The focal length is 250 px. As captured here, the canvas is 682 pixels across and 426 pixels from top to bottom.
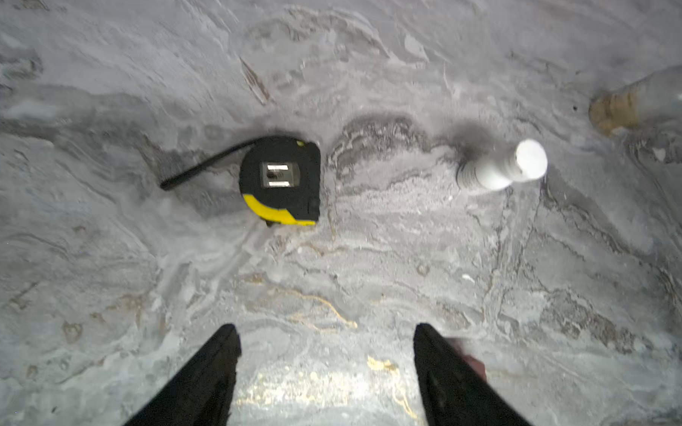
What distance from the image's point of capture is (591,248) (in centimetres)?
31.1

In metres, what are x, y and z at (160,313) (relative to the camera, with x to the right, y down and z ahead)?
(-0.149, 0.078, 0.206)

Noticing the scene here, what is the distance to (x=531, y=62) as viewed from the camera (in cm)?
32.7

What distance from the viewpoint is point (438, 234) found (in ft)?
0.888

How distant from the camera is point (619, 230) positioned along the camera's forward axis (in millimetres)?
324

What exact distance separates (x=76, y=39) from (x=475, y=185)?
40.1 centimetres

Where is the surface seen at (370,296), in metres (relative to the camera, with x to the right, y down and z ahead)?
(0.027, 0.073, 0.247)

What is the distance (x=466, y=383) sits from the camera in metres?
0.068

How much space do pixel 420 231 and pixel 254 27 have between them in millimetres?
262

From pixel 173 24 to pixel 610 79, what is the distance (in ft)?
1.785

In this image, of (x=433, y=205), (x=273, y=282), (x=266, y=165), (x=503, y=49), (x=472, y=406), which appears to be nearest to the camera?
(x=472, y=406)

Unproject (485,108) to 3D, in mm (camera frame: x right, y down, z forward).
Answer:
(170, -116, 303)

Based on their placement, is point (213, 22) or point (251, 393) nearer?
point (251, 393)

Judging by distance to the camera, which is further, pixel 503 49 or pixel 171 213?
pixel 503 49

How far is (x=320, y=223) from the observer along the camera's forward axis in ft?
0.800

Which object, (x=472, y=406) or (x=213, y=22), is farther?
(x=213, y=22)

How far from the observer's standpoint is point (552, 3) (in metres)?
0.348

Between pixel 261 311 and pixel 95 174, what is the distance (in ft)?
0.591

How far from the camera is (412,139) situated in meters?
0.276

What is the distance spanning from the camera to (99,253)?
0.200 m

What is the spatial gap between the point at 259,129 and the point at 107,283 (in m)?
0.176

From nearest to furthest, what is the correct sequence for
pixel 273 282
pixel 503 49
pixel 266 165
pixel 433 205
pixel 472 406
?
pixel 472 406, pixel 266 165, pixel 273 282, pixel 433 205, pixel 503 49

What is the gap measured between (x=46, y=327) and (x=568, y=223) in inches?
20.03
